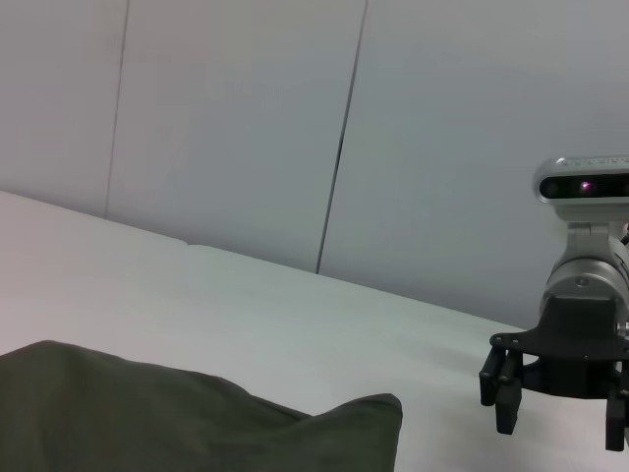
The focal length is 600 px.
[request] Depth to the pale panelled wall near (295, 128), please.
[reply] ~0.888 metres
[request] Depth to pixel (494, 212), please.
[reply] ~0.826 metres
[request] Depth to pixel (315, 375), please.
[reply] ~0.538 metres
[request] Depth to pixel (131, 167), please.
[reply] ~0.978 metres
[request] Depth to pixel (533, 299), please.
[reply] ~0.830 metres
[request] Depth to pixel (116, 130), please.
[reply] ~0.975 metres
